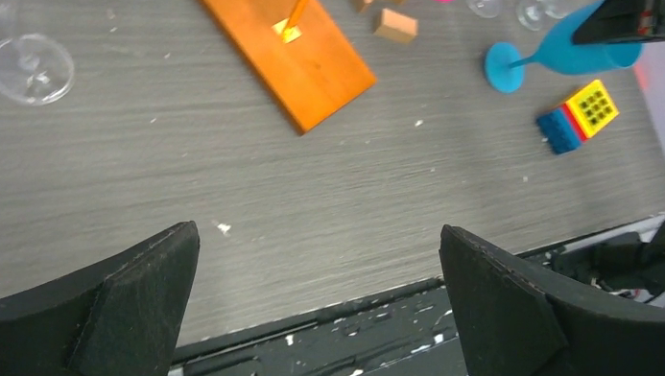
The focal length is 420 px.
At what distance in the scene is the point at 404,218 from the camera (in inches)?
19.52

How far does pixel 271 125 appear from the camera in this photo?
1.488 feet

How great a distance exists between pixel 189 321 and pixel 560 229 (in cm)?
51.1

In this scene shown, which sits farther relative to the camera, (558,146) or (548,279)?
(558,146)

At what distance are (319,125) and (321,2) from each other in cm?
16.5

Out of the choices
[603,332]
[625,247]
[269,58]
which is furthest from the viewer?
[625,247]

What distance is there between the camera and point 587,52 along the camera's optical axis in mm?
460

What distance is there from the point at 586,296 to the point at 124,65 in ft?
1.433

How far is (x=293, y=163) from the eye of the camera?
45.5cm

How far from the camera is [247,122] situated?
44.3 centimetres

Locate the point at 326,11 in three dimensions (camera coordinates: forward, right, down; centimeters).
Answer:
(51.6, -0.8, -22.2)

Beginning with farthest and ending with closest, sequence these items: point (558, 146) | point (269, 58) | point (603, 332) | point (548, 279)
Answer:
point (558, 146)
point (269, 58)
point (548, 279)
point (603, 332)

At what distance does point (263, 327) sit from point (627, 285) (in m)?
0.481

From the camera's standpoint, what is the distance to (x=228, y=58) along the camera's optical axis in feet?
1.476

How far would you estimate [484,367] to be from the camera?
0.111 meters

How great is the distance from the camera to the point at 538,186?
0.597 m

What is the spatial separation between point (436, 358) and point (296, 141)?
0.948 feet

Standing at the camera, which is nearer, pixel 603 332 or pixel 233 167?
pixel 603 332

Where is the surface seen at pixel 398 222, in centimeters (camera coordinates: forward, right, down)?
(49.2, 7.8, 4.0)

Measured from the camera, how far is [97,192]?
0.372 meters

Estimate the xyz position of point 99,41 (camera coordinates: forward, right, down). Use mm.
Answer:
(399, -230, -144)

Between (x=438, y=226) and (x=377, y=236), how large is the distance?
0.283 ft

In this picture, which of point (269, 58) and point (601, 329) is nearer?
point (601, 329)
